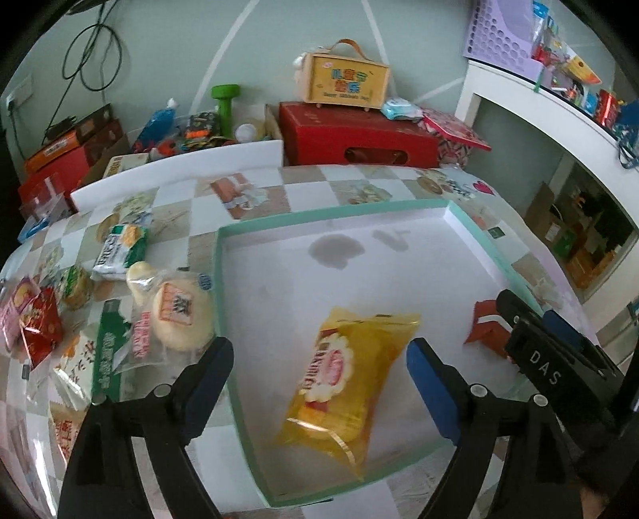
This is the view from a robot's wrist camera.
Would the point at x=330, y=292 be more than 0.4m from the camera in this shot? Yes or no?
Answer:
No.
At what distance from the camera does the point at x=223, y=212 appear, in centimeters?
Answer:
27cm.
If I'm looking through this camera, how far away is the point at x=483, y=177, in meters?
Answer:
0.89m.
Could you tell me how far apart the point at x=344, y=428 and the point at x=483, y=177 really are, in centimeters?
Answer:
121cm.
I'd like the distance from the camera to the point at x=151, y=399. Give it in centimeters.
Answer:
6cm.
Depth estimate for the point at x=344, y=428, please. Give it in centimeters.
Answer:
11cm.
